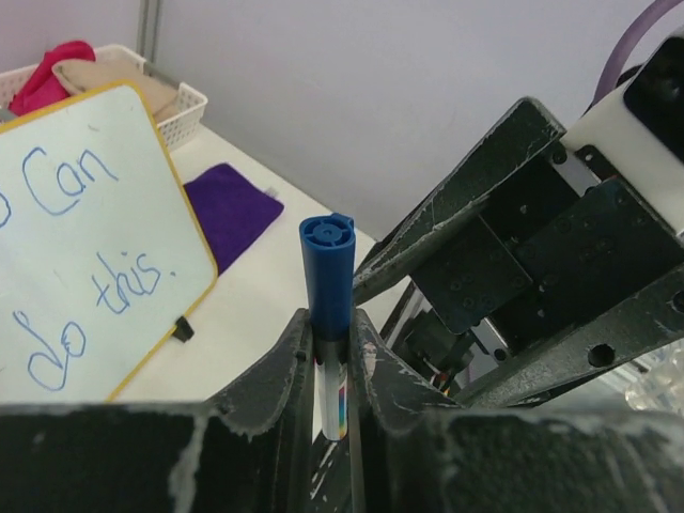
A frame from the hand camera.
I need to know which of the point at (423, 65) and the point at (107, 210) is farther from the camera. The point at (423, 65).
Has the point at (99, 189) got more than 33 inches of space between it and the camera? No.
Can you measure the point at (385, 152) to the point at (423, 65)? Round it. 7 inches.
